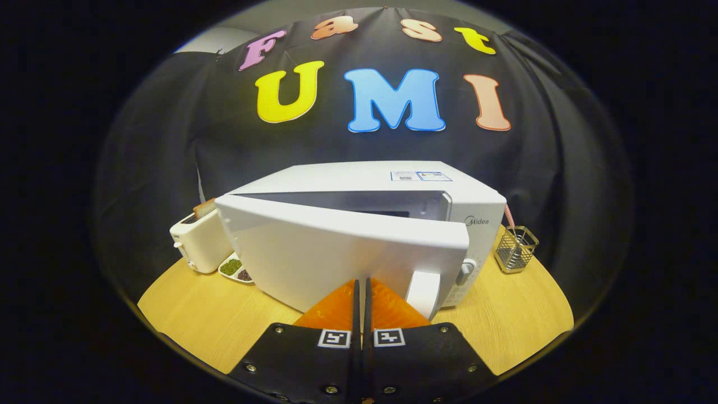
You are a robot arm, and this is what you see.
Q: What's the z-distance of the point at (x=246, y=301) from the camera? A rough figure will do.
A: 278 millimetres
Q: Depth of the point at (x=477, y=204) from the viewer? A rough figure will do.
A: 158 millimetres
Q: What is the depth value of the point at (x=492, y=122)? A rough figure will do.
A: 469 millimetres
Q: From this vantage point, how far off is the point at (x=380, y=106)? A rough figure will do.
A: 520 millimetres
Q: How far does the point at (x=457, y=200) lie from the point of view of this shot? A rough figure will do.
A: 159 millimetres
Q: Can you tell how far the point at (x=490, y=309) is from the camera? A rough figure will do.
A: 222 millimetres
